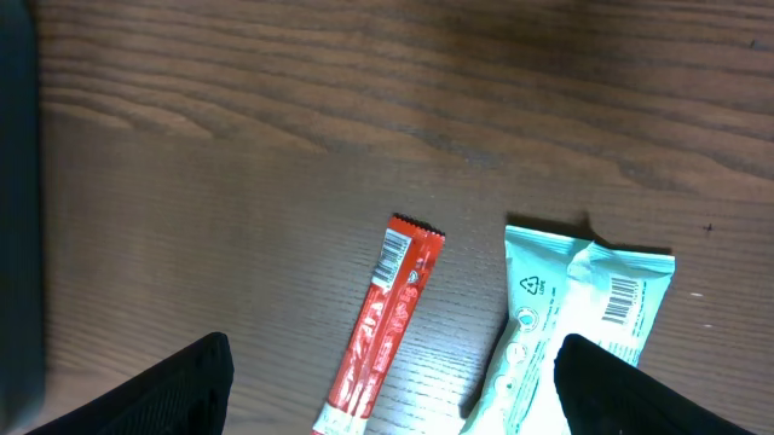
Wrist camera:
Which direction, right or left, would the mint-green pouch travel in this view if relocated to the gripper's other side?
a) right
b) left
-> b) left
Is a small rightward camera yaw a good way to centre the mint-green pouch?
a) no
b) yes
-> b) yes
